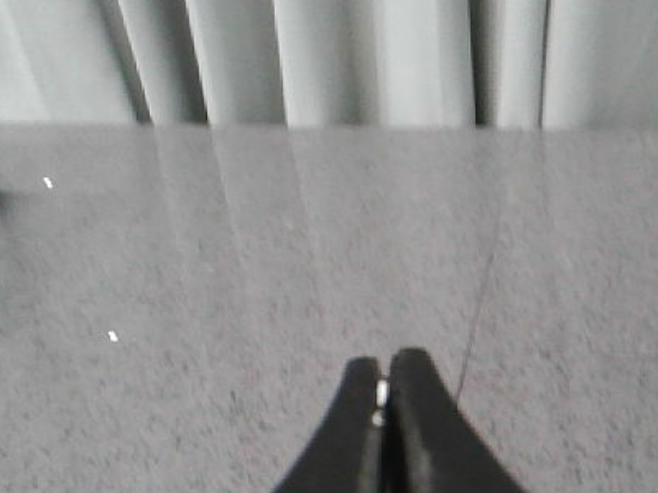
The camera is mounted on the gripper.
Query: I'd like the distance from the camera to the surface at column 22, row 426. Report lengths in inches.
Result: Around 17.4 inches.
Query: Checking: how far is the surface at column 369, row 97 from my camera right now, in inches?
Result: About 30.7 inches.
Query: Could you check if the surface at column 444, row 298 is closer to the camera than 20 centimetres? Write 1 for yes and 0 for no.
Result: 0
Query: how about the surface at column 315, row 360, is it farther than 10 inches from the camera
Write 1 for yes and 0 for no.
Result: 1
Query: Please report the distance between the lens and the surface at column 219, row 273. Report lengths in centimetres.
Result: Approximately 55.4 centimetres.
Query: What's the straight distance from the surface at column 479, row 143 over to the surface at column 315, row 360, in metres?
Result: Around 0.312 metres.
